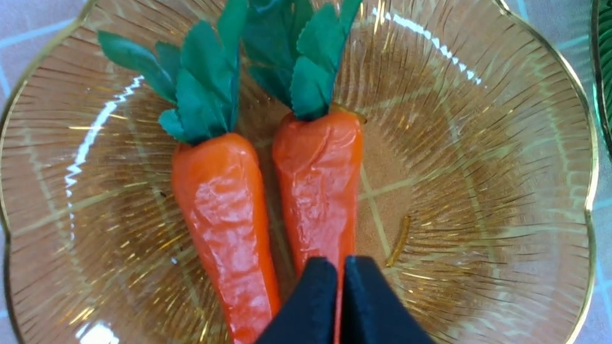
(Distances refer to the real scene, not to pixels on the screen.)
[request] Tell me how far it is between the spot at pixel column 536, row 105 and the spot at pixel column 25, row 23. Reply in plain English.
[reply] Close to 9.0 inches.
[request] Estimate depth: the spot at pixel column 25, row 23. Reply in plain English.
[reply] Roughly 9.9 inches.
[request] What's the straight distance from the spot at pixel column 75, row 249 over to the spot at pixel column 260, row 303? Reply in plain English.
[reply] roughly 3.4 inches
